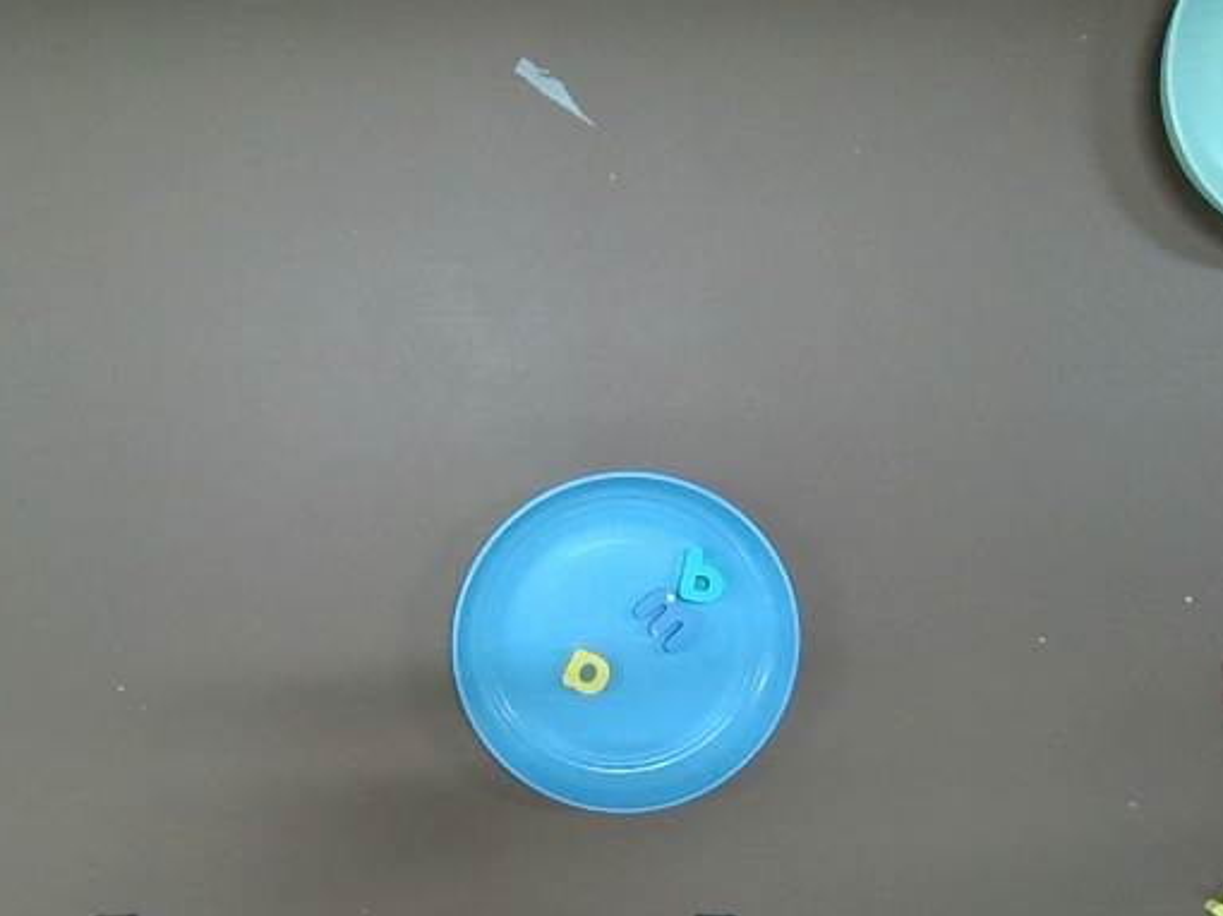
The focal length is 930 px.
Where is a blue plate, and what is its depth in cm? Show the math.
Location: (624, 629)
Endpoints: (454, 642), (799, 642)
Size in pixels = 799 - 454 = 345 px
Actual size ~ 19.6 cm
Depth = focal length * actual size / size in pixels = 930 * 19.6 / 345 = 52.8 cm
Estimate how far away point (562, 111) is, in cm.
51.9
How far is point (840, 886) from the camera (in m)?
0.567
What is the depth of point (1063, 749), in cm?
55.7
